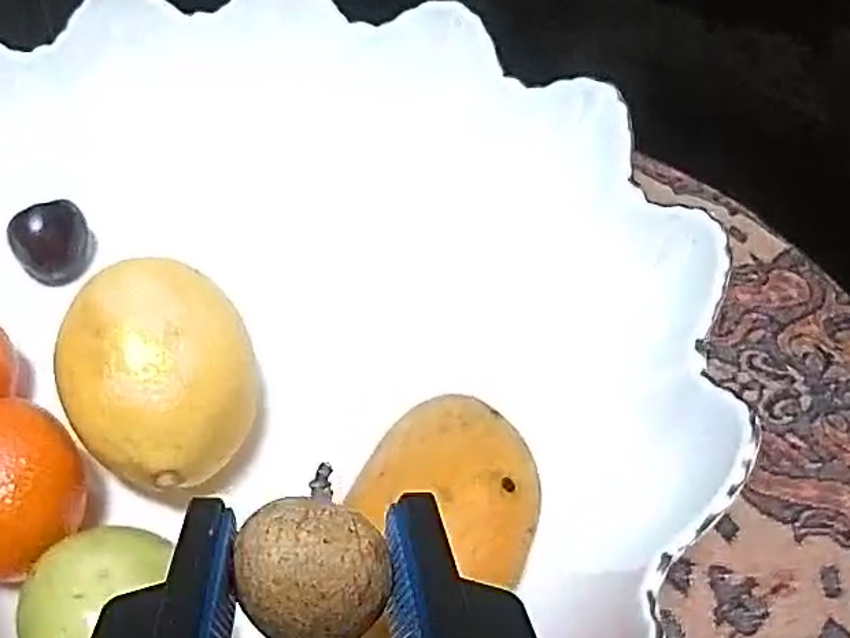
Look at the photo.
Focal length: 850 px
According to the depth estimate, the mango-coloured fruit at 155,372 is 20.2 centimeters from the camera.
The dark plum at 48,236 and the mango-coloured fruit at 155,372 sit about 9.3 centimeters from each other.
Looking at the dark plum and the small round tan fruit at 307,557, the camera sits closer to the small round tan fruit.
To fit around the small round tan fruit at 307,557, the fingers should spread 2.1 centimeters.
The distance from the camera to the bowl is 27.1 centimeters.
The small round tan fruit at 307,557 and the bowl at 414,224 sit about 17.8 centimeters from each other.
